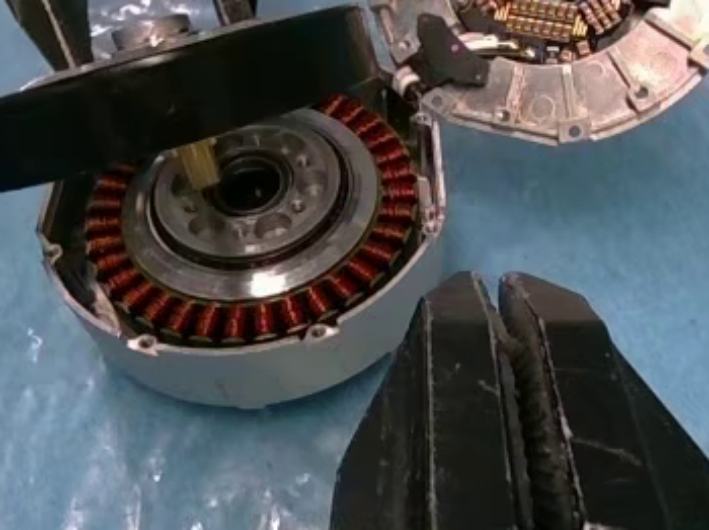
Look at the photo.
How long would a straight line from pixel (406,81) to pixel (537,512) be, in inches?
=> 5.7 in
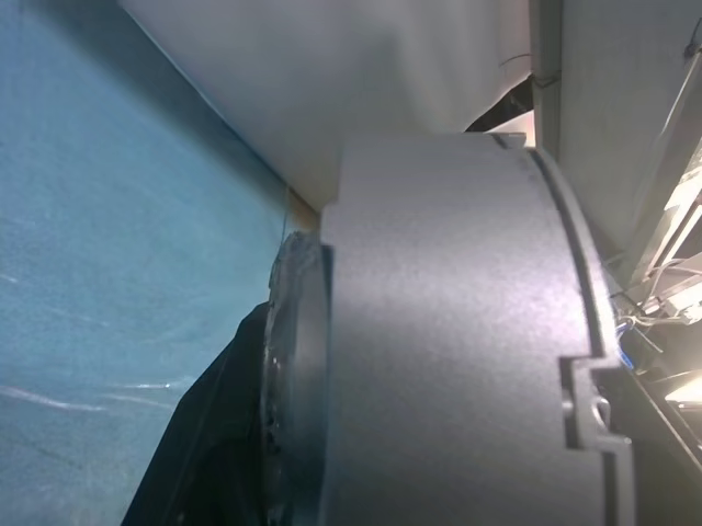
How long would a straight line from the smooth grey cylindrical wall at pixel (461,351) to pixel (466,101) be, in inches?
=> 28.2 in
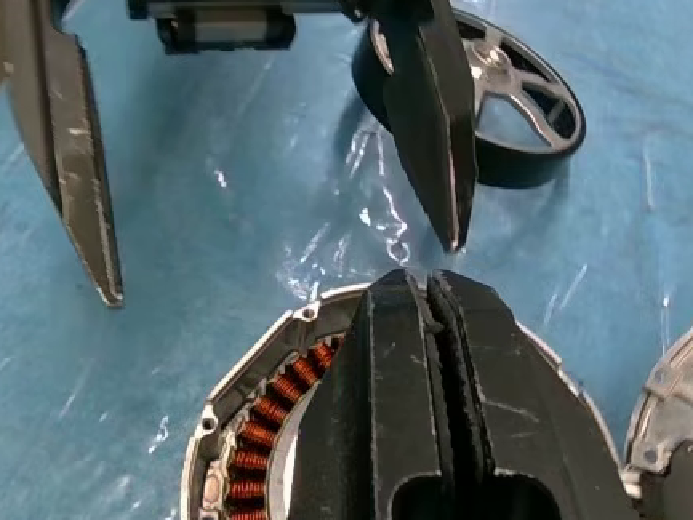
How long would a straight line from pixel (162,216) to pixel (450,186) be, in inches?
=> 3.9 in
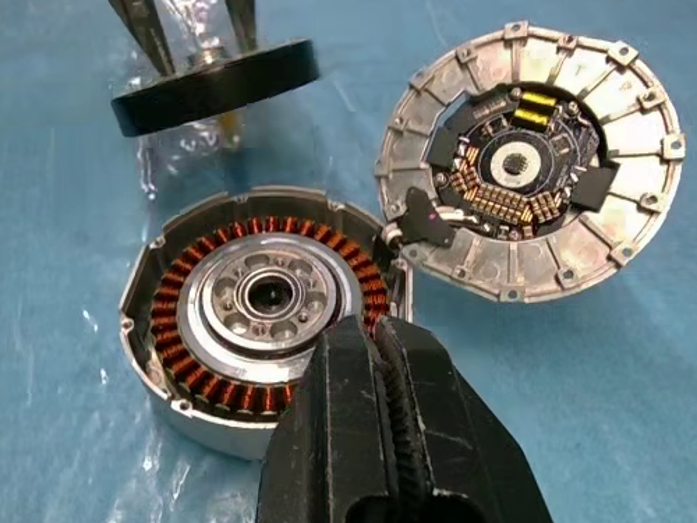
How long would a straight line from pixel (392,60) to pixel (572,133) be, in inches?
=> 6.5 in
